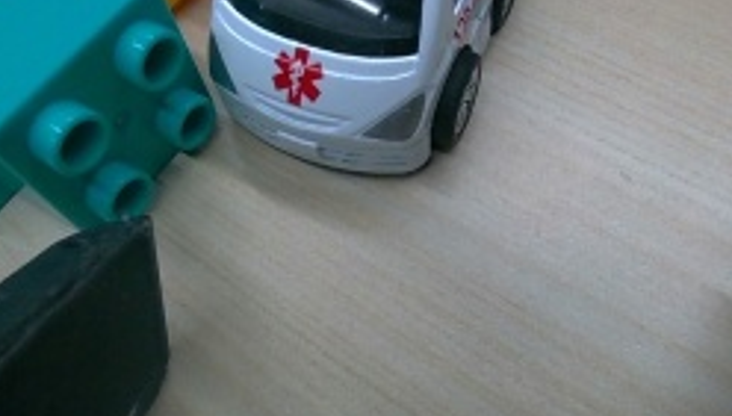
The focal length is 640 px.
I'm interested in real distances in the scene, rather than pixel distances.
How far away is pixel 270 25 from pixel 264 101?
12mm

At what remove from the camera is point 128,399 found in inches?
3.00

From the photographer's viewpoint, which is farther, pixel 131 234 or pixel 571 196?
pixel 571 196

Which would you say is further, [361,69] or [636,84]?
[636,84]

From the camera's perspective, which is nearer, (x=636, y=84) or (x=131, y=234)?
(x=131, y=234)

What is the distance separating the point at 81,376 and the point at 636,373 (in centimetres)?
7.4

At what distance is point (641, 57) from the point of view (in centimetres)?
11.8

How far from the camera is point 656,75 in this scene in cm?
11.6

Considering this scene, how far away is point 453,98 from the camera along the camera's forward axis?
101 millimetres

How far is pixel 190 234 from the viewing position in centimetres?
10.9

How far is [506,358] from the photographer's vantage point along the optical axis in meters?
0.095

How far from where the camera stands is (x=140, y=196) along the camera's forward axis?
106mm

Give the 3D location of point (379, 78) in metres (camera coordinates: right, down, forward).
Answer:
(0.002, -0.019, 0.094)

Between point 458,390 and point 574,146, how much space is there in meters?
0.047

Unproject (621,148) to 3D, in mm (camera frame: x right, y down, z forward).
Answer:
(45, -10, 110)

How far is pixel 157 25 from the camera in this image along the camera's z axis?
9.4cm

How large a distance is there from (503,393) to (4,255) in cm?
8.4

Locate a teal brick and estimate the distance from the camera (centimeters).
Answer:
(10, 87), 8.5 centimeters
